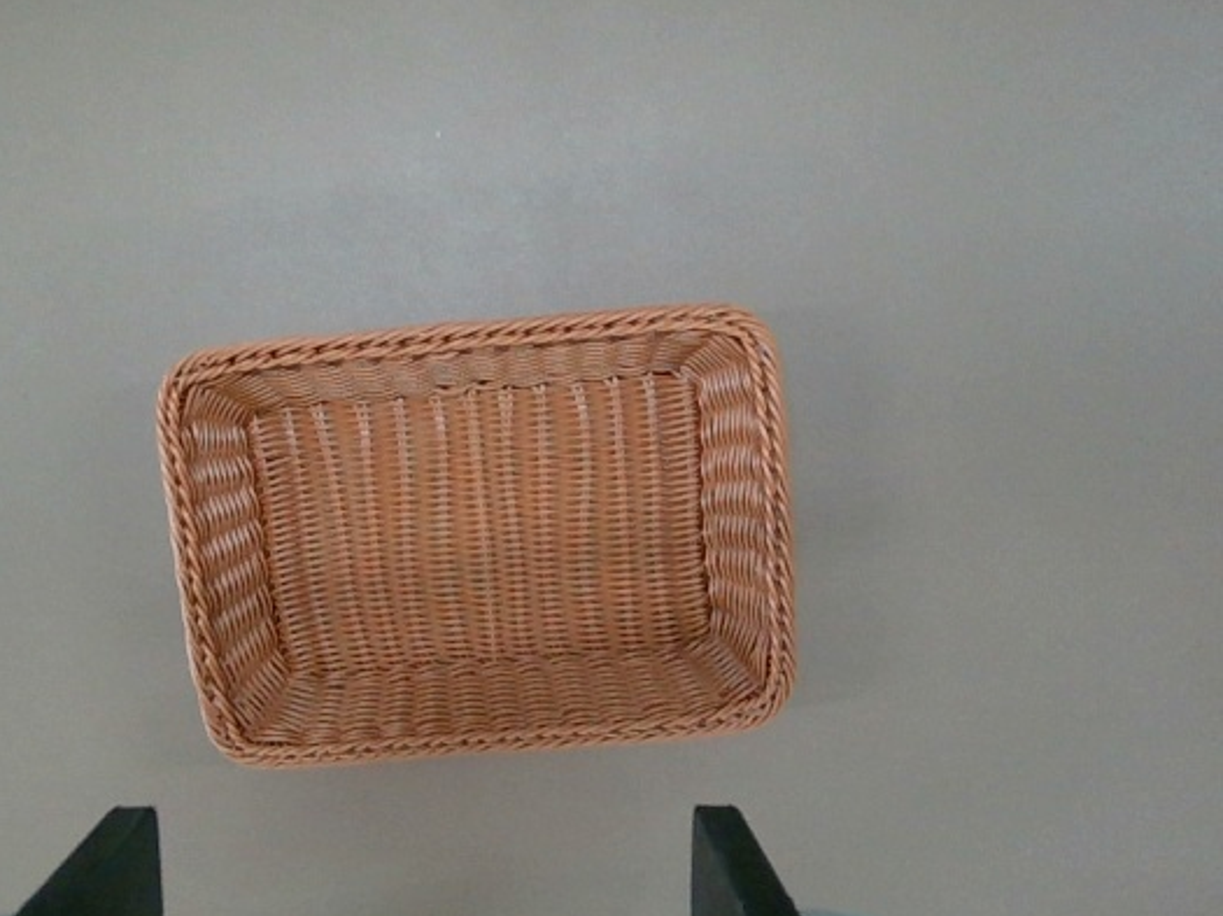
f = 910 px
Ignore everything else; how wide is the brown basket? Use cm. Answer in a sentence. I'd put it at 23.5 cm.
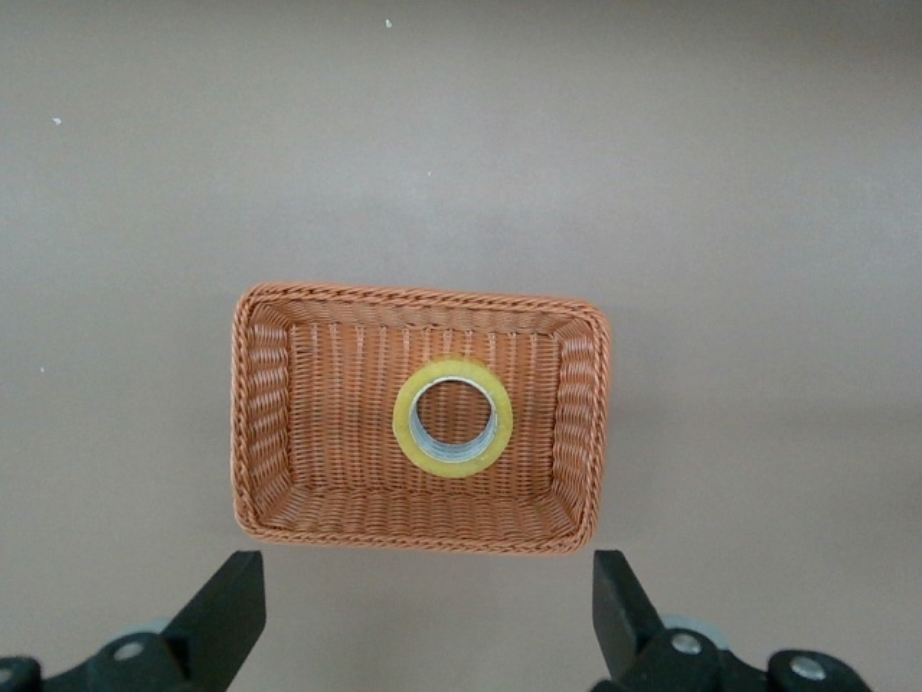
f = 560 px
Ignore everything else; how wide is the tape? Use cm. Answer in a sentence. I'd put it at 10.9 cm.
